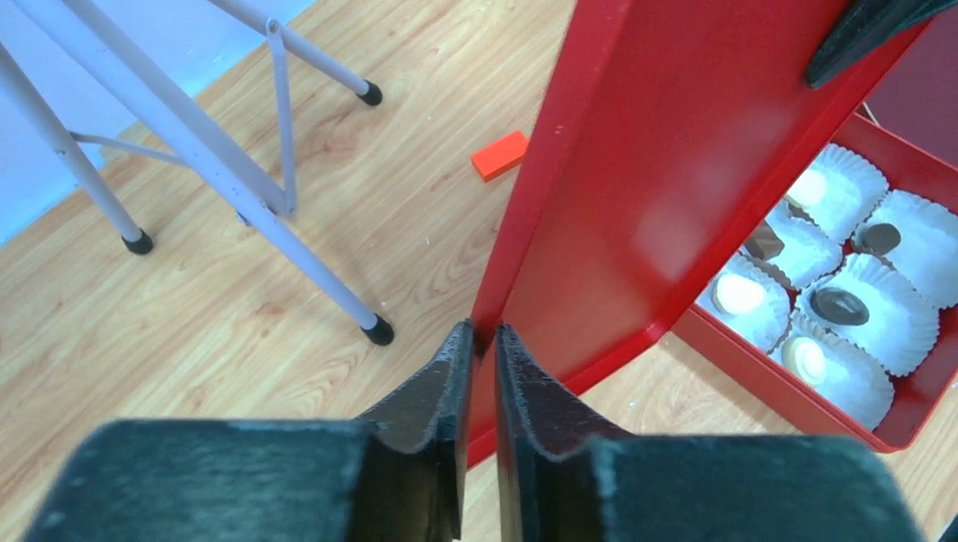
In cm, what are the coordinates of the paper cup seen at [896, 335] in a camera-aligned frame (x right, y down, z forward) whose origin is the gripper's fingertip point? [29.6, 2.6, 19.9]
